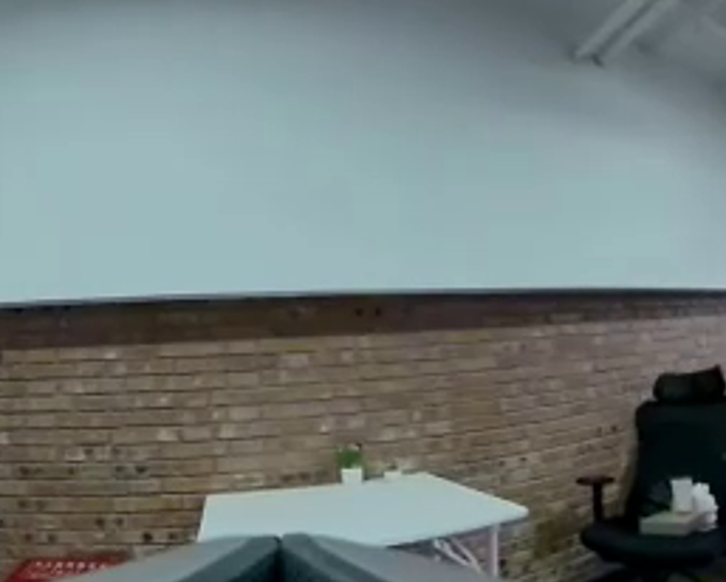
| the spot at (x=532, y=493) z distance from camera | 1.7 meters. |
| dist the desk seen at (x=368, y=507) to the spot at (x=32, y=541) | 1.2 meters. |
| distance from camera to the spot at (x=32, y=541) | 1.0 meters. |
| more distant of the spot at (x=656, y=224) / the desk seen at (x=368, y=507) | The spot at (x=656, y=224). |
